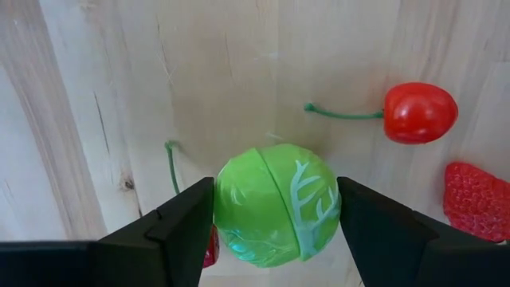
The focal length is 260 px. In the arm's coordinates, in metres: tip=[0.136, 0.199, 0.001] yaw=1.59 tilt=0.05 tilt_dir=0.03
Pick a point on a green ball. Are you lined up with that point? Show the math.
Green ball: pixel (277, 202)
Where the gripper would land: (280, 190)
Offset right in the picture ≈ -0.003 m
Offset up in the picture ≈ 0.008 m, ignoring height (the point only appears below the landing spot because of the viewpoint)
Picture right, in the arm's axes = (cos(yaw), sin(yaw)) = (cos(1.59), sin(1.59)) = (-0.019, 1.000)
Picture up, in the arm's axes = (-sin(yaw), cos(yaw)) = (-1.000, -0.019)
Move = offset right × picture right + offset up × picture up = -0.003 × (-0.019, 1.000) + 0.008 × (-1.000, -0.019) = (-0.008, -0.003) m
New position = tip + move = (0.136, 0.199) + (-0.008, -0.003) = (0.128, 0.196) m
Distance to move = √((-0.008)² + (-0.003)²) = 0.009 m
Lined up (within 0.02 m)? 0.009 < 0.02, so yes
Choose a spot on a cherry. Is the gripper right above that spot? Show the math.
Cherry: pixel (421, 112)
Where the gripper would land: (280, 190)
Offset right in the picture ≈ 0.049 m
Offset up in the picture ≈ 0.035 m
Picture right, in the arm's axes = (cos(yaw), sin(yaw)) = (cos(1.59), sin(1.59)) = (-0.019, 1.000)
Picture up, in the arm's axes = (-sin(yaw), cos(yaw)) = (-1.000, -0.019)
Move = offset right × picture right + offset up × picture up = 0.049 × (-0.019, 1.000) + 0.035 × (-1.000, -0.019) = (-0.036, 0.048) m
New position = tip + move = (0.136, 0.199) + (-0.036, 0.048) = (0.100, 0.247) m
Distance to move = √((-0.036)² + 0.048²) = 0.060 m
Lined up (within 0.02 m)? 0.060 ≥ 0.02, so no
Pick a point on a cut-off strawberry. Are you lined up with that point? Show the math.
Cut-off strawberry: pixel (478, 198)
Where the gripper would land: (280, 190)
Offset right in the picture ≈ 0.084 m
Offset up in the picture ≈ -0.003 m
Picture right, in the arm's axes = (cos(yaw), sin(yaw)) = (cos(1.59), sin(1.59)) = (-0.019, 1.000)
Picture up, in the arm's axes = (-sin(yaw), cos(yaw)) = (-1.000, -0.019)
Move = offset right × picture right + offset up × picture up = 0.084 × (-0.019, 1.000) + (-0.003) × (-1.000, -0.019) = (0.001, 0.084) m
New position = tip + move = (0.136, 0.199) + (0.001, 0.084) = (0.137, 0.283) m
Distance to move = √(0.001² + 0.084²) = 0.084 m
Lined up (within 0.02 m)? 0.084 ≥ 0.02, so no
